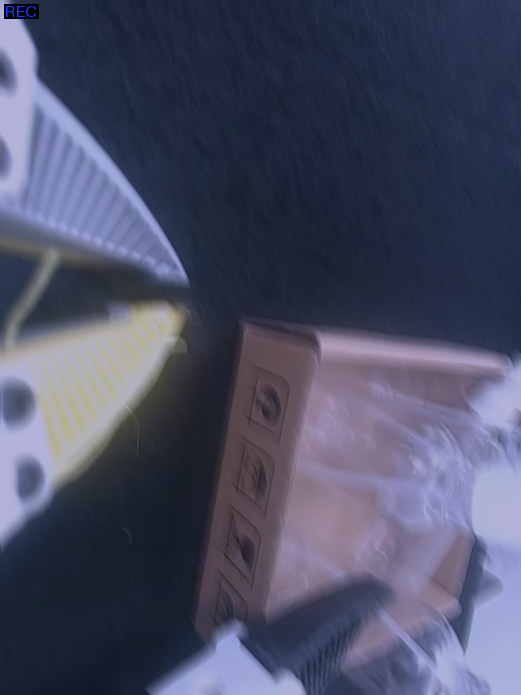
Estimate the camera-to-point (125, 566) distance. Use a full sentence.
Along the camera's viewing axis, point (125, 566) is 21.6 cm out.
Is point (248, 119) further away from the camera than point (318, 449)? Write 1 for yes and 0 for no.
0
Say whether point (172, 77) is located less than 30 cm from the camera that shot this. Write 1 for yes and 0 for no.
1
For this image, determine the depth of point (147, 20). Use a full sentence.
Relative to the camera, point (147, 20) sits at a depth of 18.2 cm.
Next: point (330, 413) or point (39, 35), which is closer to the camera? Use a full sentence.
From the camera's viewpoint, the closer of point (330, 413) and point (39, 35) is point (39, 35).
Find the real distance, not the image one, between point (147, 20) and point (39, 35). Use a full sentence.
The vector from point (147, 20) to point (39, 35) has a length of 4.0 cm.
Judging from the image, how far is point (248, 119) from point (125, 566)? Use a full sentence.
Point (248, 119) and point (125, 566) are 20.0 cm apart.
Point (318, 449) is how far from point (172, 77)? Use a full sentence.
The Euclidean distance from point (172, 77) to point (318, 449) measures 18.8 cm.
